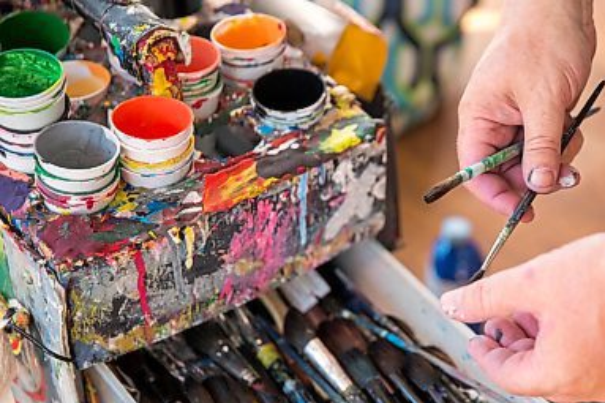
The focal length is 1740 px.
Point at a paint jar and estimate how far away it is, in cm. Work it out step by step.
Location: (76, 166)
Edges: (75, 120), (79, 212)
Apparent span = √((79 − 75)² + (212 − 120)²) = 92 px
True span ≈ 7.0 cm
Distance = focal length × true span / apparent span = 1740 × 7.0 / 92 = 132.4 cm
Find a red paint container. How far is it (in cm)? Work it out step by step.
Location: (154, 141)
Edges: (146, 97), (161, 187)
Apparent span = √((161 − 146)² + (187 − 97)²) = 91 px
True span ≈ 7.1 cm
Distance = focal length × true span / apparent span = 1740 × 7.1 / 91 = 135.8 cm
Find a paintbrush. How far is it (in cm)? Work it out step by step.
Location: (533, 193)
Edges: (473, 282), (604, 81)
Apparent span = √((604 − 473)² + (282 − 81)²) = 240 px
True span ≈ 19.0 cm
Distance = focal length × true span / apparent span = 1740 × 19.0 / 240 = 137.8 cm
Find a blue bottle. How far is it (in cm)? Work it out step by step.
Location: (452, 256)
Edges: (441, 294), (463, 217)
Apparent span = √((463 − 441)² + (294 − 217)²) = 80 px
True span ≈ 9.2 cm
Distance = focal length × true span / apparent span = 1740 × 9.2 / 80 = 200.1 cm
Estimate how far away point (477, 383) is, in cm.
144.4
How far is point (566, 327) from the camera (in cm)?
121.3
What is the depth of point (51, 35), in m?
1.485
